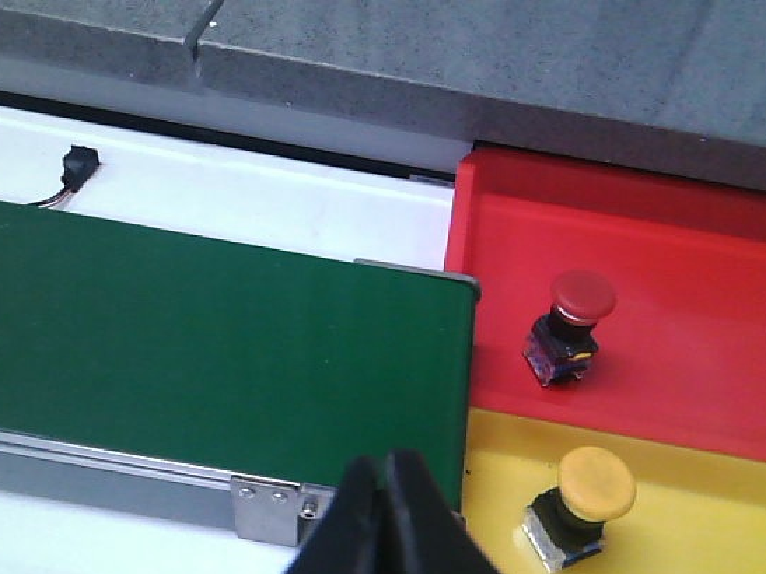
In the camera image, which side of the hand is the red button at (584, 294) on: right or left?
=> right
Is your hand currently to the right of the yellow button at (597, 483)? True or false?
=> false
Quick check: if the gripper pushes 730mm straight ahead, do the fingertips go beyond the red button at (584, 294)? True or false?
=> true
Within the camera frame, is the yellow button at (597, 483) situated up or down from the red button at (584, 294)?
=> down
